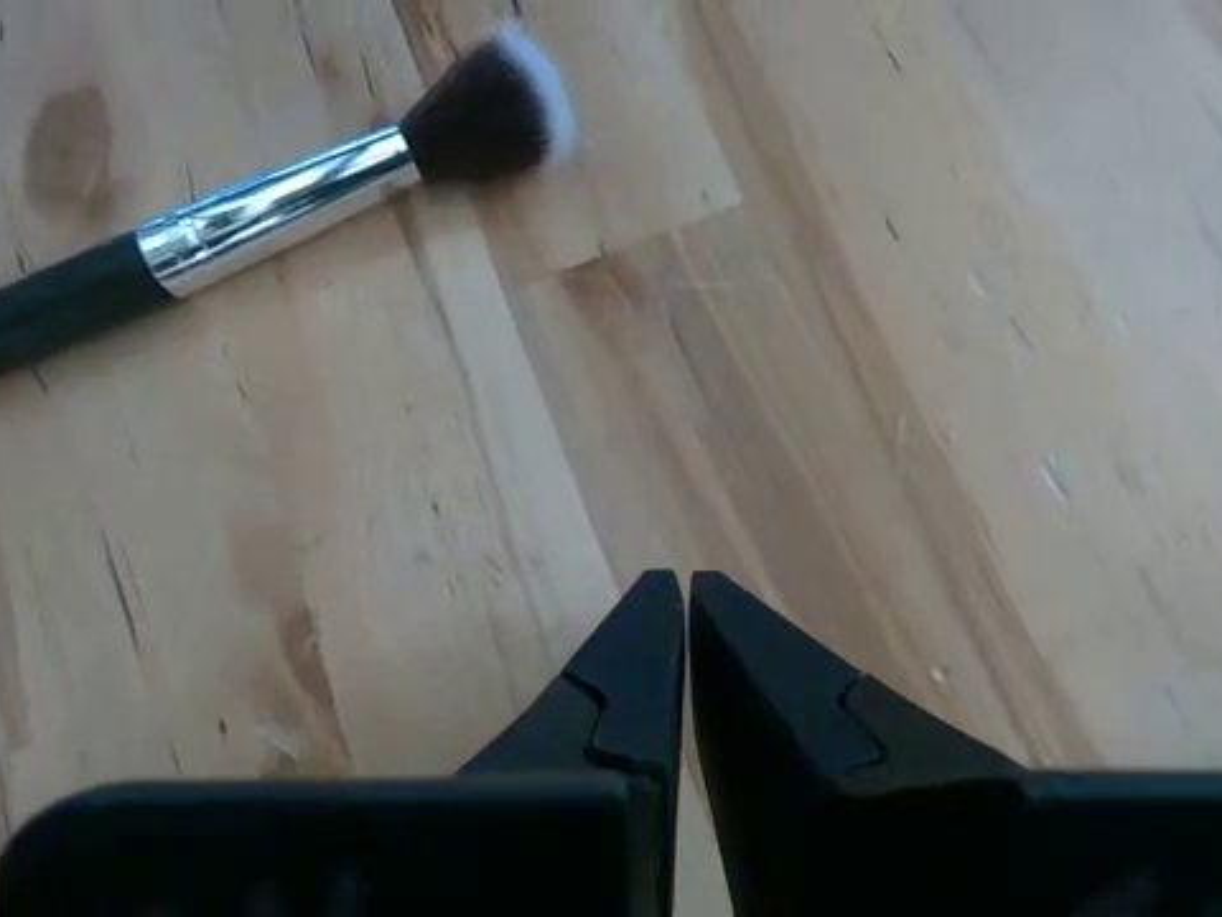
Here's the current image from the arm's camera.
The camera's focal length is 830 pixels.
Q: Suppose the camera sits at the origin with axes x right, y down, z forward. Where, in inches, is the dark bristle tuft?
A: (-0.8, -2.2, 5.3)
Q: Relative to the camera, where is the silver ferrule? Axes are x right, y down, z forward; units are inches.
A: (-2.4, -1.5, 5.2)
